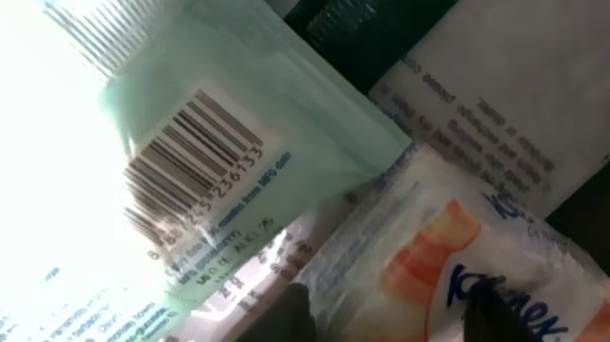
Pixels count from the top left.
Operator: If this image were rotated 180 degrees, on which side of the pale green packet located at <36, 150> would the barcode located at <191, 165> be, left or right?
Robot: left
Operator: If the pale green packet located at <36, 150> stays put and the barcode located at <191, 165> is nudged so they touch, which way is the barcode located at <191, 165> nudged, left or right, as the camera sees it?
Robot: left
